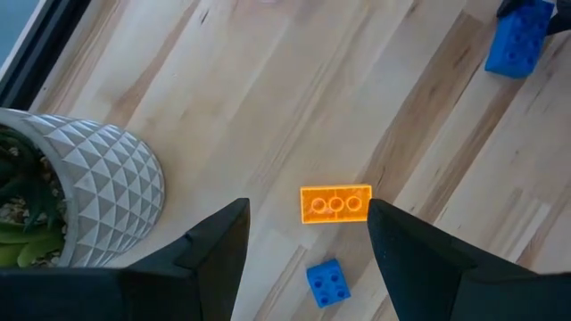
The TCP must translate sideways to align with the small blue block @ (327,283), by 26 mm to the right.
Horizontally, the orange three-stud block @ (335,204) is offset from the gripper to the right.
The gripper's remaining advance to be level with the orange three-stud block @ (335,204) is 135 mm.
The side offset from the fingertips to the potted plant works out to 133 mm to the left.
Judging by the wrist camera, the tool tip reaches alignment with the small blue block @ (327,283) by moving down.
Seen from the camera, the potted plant lies at a depth of 162 mm.
